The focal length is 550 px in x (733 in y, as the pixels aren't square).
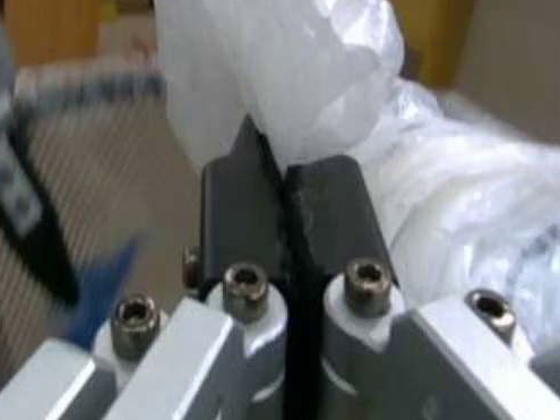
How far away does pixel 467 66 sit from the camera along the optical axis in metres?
1.45

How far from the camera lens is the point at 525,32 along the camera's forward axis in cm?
135.4

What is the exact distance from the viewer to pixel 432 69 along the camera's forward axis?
1.33 meters

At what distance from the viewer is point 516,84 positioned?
1380 millimetres

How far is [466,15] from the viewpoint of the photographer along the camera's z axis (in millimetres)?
1408

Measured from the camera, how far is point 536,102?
1358 mm

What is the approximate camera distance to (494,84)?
1.41 m
